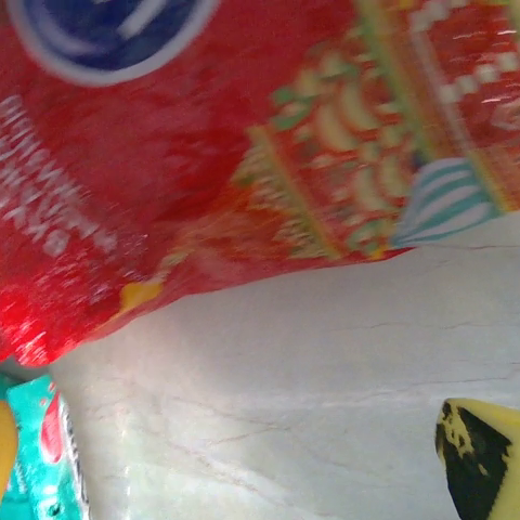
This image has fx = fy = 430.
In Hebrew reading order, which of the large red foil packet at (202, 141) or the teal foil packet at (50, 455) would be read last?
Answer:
The teal foil packet
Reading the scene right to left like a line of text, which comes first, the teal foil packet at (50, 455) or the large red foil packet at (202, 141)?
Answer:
The large red foil packet
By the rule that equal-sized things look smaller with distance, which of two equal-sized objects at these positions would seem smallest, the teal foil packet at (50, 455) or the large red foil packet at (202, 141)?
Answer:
The teal foil packet
